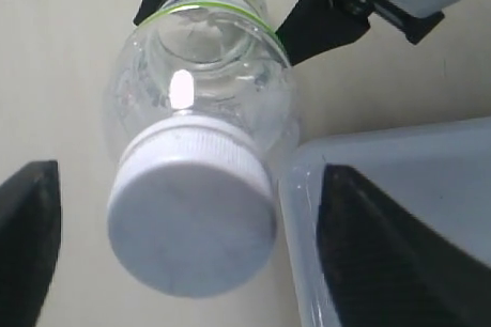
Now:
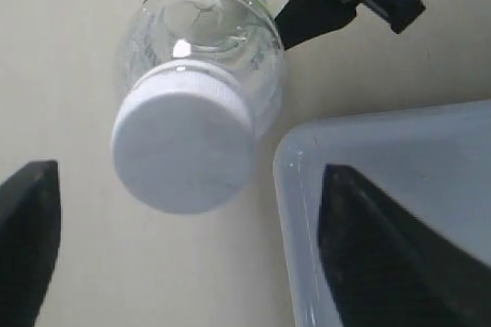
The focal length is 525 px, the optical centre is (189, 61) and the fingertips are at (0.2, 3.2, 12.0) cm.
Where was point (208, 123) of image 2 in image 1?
[217, 195]
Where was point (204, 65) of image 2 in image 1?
[211, 122]
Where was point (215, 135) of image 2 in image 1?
[226, 208]
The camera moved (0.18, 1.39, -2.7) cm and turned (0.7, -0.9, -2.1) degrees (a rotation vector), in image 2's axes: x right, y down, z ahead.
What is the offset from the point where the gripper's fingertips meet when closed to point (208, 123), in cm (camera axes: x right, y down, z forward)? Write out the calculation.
Match in image 1: (217, 195)
Lens distortion: small
Corrected for the turn = (217, 195) rotated by (-0.7, 0.9, 2.1) degrees = (220, 203)
Parallax in y = 203 - 123 = 80 px
Pixels from centre = 203 - 61 = 142 px
Depth = (focal length · move down - pixels from centre · move ahead) / parallax = (525 · 1.39 - 142 · (-2.7)) / 80 = (729.75 - (-383.4)) / 80 = 1113.15 / 80 = 13.9 cm
Right of the camera = (x - centre x) · depth / focal length = (208 - 189) · 13.9 / 525 = 0.5 cm
Down from the camera = (y - centre y) · depth / focal length = (123 - 61) · 13.9 / 525 = 1.6 cm
From the fingertips = (right, down, depth) - fingertips = (0.5, 1.6, 13.9) - (0.2, 3.2, 12.0) = (0.3, -1.6, 1.9) cm
Between the fingers? no
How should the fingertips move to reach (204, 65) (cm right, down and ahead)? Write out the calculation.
Match in image 1: (211, 122)
Lens distortion: small
Corrected for the turn = (211, 122) rotated by (-0.7, 0.9, 2.1) degrees = (217, 129)
Parallax in y = 129 - 65 = 64 px
Pixels from centre = 129 - 61 = 68 px
Depth = (focal length · move down - pixels from centre · move ahead) / parallax = (525 · 1.39 - 68 · (-2.7)) / 64 = (729.75 - (-183.6)) / 64 = 913.35 / 64 = 14.3 cm
Right of the camera = (x - centre x) · depth / focal length = (204 - 189) · 14.3 / 525 = 0.4 cm
Down from the camera = (y - centre y) · depth / focal length = (65 - 61) · 14.3 / 525 = 0.1 cm
From the fingertips = (right, down, depth) - fingertips = (0.4, 0.1, 14.3) - (0.2, 3.2, 12.0) = (0.2, -3.1, 2.3) cm
Between the fingers? no
